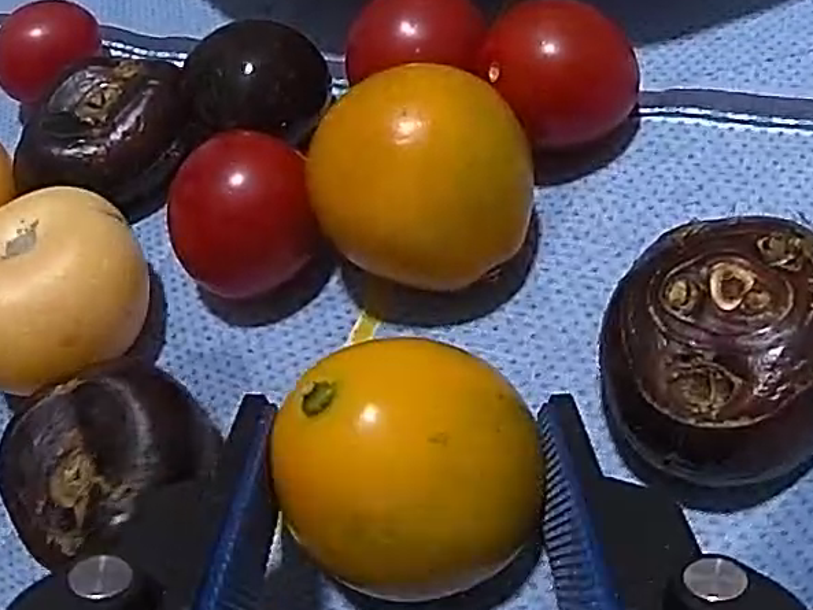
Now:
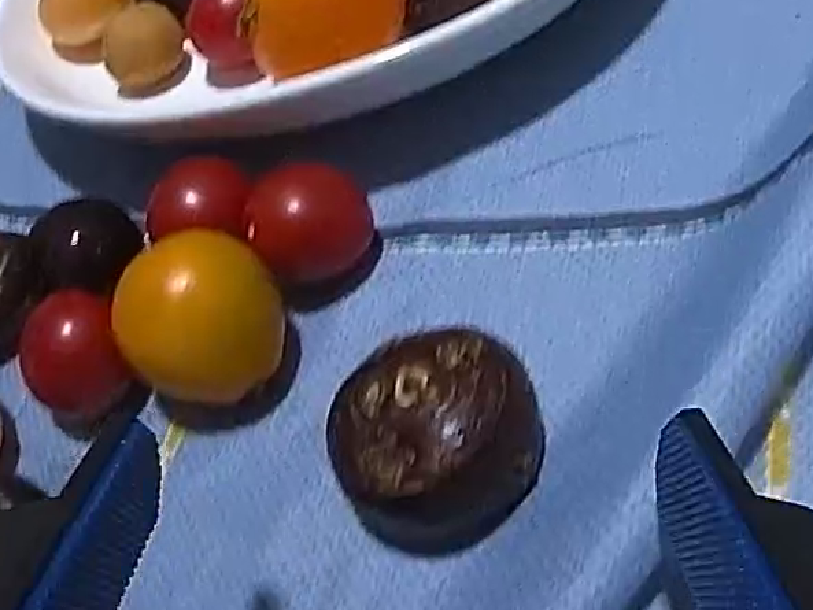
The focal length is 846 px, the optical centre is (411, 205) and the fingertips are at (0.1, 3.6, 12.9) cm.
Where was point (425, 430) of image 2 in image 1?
[753, 349]
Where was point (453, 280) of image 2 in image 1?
[731, 163]
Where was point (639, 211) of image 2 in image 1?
out of view
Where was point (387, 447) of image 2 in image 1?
[701, 365]
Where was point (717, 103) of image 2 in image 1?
out of view
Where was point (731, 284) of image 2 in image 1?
out of view
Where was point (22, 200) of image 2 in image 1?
[163, 32]
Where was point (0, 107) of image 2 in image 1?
out of view
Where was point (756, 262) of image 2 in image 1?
out of view
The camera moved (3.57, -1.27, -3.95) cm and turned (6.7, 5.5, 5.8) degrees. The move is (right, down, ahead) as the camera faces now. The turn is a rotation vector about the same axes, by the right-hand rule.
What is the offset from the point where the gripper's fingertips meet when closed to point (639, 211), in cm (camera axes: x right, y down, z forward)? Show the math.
Match in image 1: out of view, so can't triangulate
Depth ≈ 19.3 cm
Right of the camera = (x - centre x) × depth / focal length = (639 - 411) × 19.3 / 846 = 5.2 cm
Down from the camera = (y - centre y) × depth / focal length = (211 - 205) × 19.3 / 846 = 0.1 cm
From the fingertips = (right, down, depth) - fingertips = (5.2, 0.1, 19.3) - (0.1, 3.6, 12.9) = (5.1, -3.5, 6.4) cm
Between the fingers? no
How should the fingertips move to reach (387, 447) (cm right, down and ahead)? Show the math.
Match in image 1: (701, 365)
Lens distortion: noticeable, but triangulation still works here
Corrected for the turn = (701, 365) rotated by (-6.7, -5.5, -5.8) degrees = (639, 437)
Shift in x = 639 - 387 = 252 px
Pixels from centre = 639 - 411 = 228 px
Depth = (focal length × move right - pixels from centre × move ahead) / shift = (846 × 3.57 - 228 × (-3.95)) / 252 = (3020.22 - (-900.6)) / 252 = 3920.82 / 252 = 15.6 cm
Right of the camera = (x - centre x) × depth / focal length = (387 - 411) × 15.6 / 846 = -0.4 cm
Down from the camera = (y - centre y) × depth / focal length = (447 - 205) × 15.6 / 846 = 4.5 cm
From the fingertips = (right, down, depth) - fingertips = (-0.4, 4.5, 15.6) - (0.1, 3.6, 12.9) = (-0.5, 0.9, 2.7) cm
Between the fingers? no
